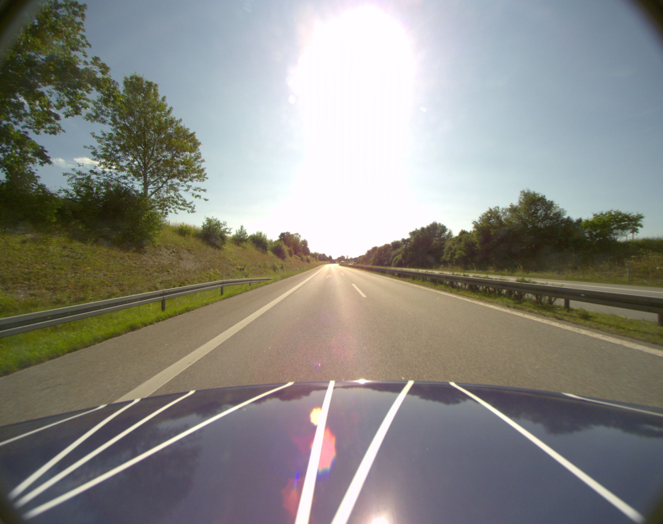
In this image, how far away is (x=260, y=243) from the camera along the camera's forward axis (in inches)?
1796

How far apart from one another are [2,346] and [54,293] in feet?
20.3

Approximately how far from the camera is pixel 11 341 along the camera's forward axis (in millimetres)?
3783

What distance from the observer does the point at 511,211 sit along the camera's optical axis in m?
32.0

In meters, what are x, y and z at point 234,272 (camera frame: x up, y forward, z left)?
(-0.76, 22.43, 9.51)

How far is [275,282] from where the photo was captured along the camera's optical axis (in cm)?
1945

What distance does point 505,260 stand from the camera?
3368 centimetres

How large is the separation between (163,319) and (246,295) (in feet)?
18.1

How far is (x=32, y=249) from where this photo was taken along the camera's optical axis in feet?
30.2

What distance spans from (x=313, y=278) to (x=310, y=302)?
14.3 m

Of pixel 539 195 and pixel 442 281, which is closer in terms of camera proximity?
pixel 442 281

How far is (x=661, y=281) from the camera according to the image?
51.7 feet

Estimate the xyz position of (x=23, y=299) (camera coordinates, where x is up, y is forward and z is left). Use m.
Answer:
(-1.06, 6.99, 9.28)

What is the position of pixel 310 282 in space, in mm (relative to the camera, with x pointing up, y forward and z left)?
(-1473, 19277, 1835)

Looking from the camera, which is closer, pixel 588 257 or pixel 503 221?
pixel 588 257

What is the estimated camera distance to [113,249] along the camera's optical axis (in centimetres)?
1319

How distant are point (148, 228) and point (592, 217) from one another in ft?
128

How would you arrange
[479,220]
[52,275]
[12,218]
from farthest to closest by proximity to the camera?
[479,220], [12,218], [52,275]

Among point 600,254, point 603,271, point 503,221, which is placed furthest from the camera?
point 503,221

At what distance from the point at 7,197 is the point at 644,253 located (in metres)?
41.4

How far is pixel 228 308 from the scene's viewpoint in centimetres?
879

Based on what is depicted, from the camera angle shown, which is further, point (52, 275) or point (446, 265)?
point (446, 265)

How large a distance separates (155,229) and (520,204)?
4153cm
